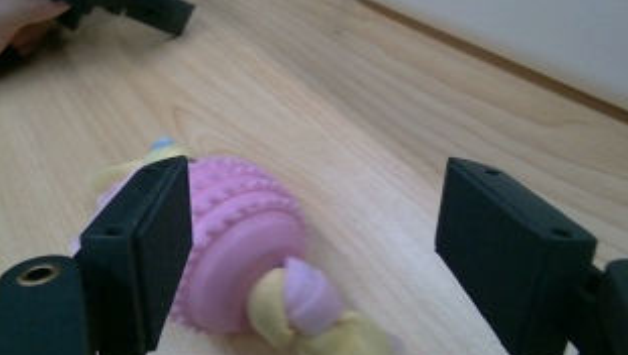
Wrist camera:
### For my depth test, please say which of the surface at [255, 321] and the pale wooden counter seen at [378, 134] is the farther object. Tell me briefly.
Farther: the pale wooden counter seen at [378, 134]

### What's the depth of the surface at [564, 206] in this frame? Tell me briefly.
Approximately 6.9 in.

### Depth to the surface at [606, 220], please. Tell me briefly.
Looks like 6.7 in.

